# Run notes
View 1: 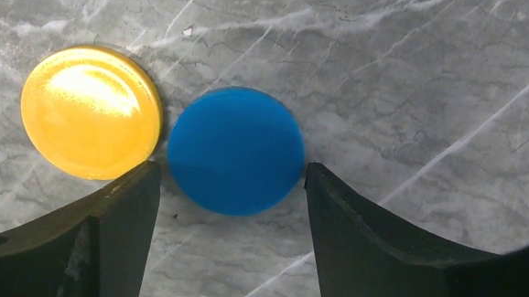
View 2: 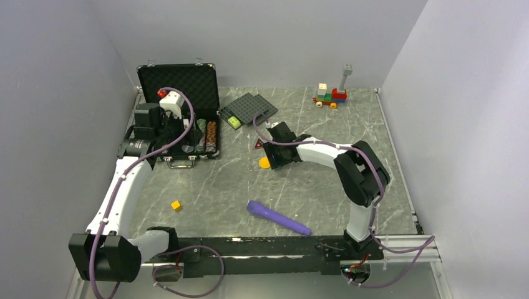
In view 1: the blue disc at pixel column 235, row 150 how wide About 0.050 m.
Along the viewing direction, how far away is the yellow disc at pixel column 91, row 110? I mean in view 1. Maybe 0.140 m.
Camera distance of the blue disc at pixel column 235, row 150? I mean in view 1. The blue disc at pixel column 235, row 150 sits about 0.144 m away.
